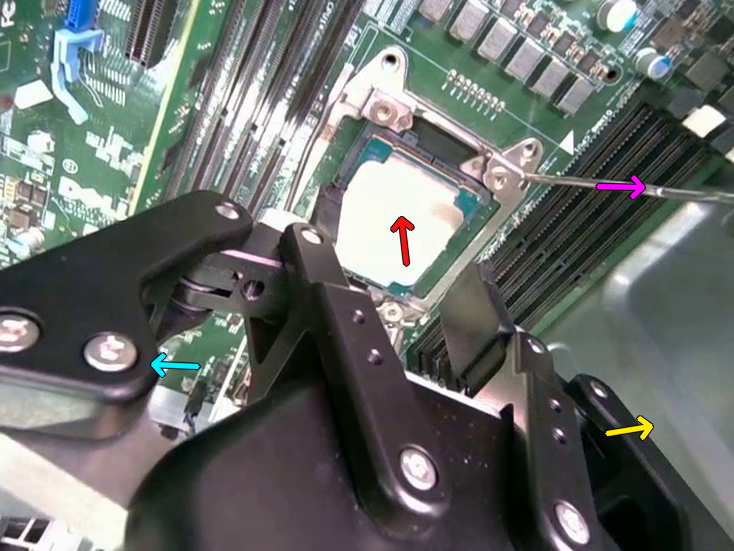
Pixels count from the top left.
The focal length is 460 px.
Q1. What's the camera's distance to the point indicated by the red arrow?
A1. 6.4 inches

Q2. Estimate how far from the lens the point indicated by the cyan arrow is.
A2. 2.5 inches

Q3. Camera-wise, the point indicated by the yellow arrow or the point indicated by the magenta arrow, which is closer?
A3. The point indicated by the magenta arrow

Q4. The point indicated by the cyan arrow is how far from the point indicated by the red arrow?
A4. 4.5 inches

